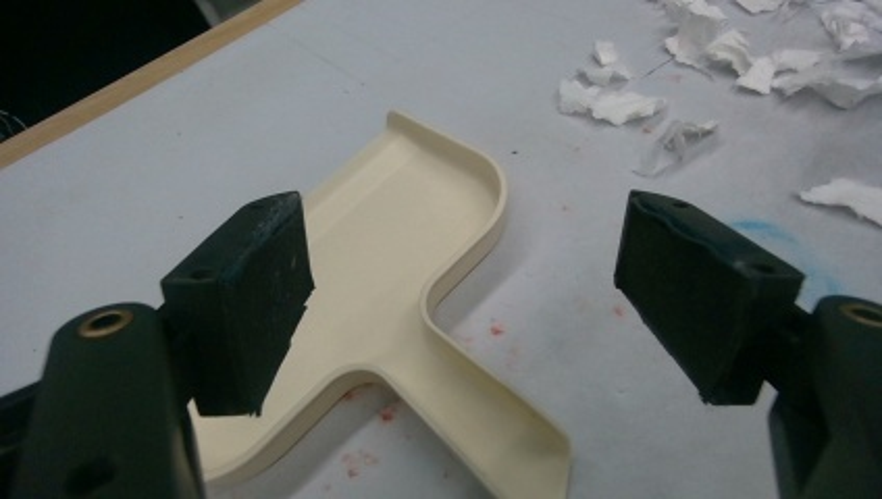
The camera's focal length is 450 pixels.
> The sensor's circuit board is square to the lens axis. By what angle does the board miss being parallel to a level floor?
Approximately 37°
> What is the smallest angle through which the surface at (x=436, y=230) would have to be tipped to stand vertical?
Approximately 87°
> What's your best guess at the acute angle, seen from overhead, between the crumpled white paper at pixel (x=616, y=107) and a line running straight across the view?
Approximately 34°
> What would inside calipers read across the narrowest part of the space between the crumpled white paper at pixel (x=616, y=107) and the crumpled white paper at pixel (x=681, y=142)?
Approximately 0.4 inches
